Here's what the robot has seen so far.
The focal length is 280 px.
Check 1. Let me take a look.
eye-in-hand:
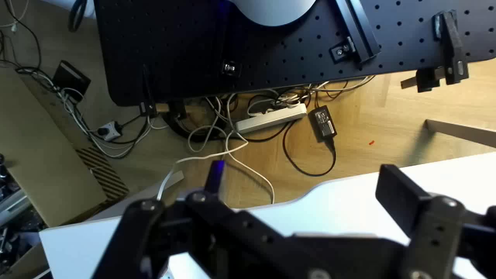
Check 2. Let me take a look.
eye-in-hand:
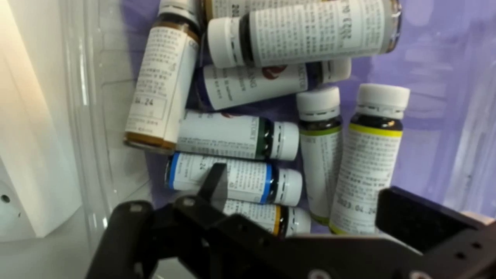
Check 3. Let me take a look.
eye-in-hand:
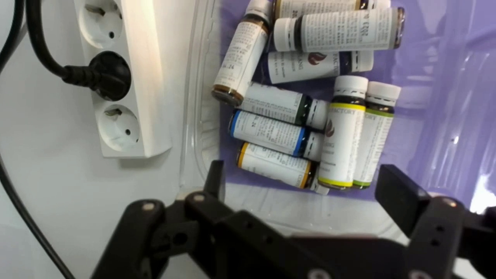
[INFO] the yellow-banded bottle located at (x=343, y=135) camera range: 0.191 m
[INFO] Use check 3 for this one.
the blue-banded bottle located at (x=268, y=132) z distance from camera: 0.218 m
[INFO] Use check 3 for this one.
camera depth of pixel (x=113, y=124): 0.254 m
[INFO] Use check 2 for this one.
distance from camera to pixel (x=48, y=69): 0.166 m
